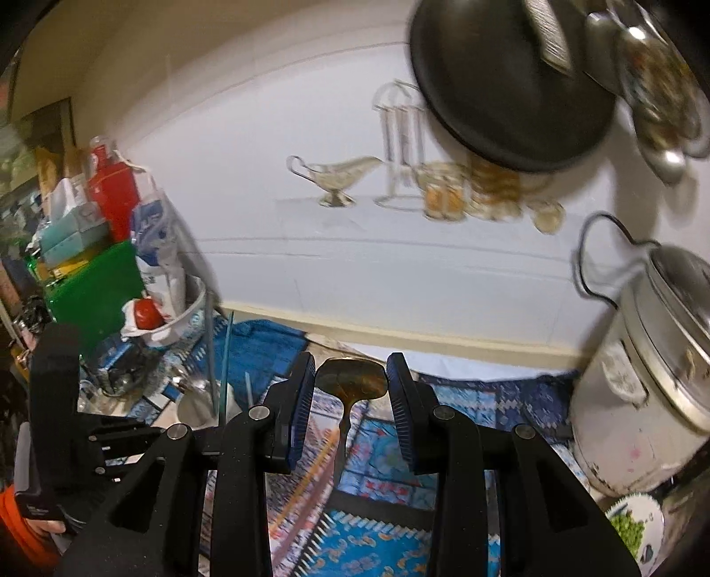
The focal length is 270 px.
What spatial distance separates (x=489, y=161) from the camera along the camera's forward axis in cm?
24.9

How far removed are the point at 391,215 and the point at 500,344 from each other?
271 mm

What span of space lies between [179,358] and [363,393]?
1.727 feet

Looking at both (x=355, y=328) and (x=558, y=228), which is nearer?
(x=558, y=228)

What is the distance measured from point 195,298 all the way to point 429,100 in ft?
1.799

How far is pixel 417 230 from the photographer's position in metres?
0.349

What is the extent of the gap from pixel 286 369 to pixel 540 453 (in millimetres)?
455

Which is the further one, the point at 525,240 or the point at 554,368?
the point at 554,368

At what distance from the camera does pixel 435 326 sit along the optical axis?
1.399 feet

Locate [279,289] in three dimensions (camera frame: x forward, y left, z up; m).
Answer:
(0.505, 0.127, 0.008)

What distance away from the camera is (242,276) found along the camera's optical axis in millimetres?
522

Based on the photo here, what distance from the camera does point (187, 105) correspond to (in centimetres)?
33.4

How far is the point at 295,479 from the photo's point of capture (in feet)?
0.976

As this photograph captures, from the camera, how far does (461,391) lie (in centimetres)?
38.2

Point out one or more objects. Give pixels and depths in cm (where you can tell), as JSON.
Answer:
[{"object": "brass spoon", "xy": [350, 381], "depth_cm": 11.7}, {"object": "white rice cooker", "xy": [639, 399]}]

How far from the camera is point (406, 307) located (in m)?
0.427

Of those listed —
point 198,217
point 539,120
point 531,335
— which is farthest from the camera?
point 198,217

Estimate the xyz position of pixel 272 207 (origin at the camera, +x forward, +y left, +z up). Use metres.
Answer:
(0.405, 0.118, 0.136)
